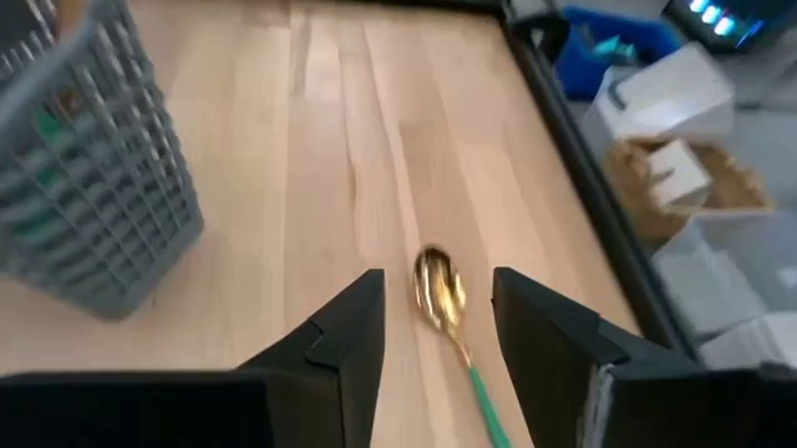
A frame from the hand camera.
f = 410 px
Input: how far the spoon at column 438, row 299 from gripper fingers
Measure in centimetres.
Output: 16 centimeters
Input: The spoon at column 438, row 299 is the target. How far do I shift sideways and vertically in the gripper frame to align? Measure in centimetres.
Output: right by 2 centimeters, down by 8 centimeters
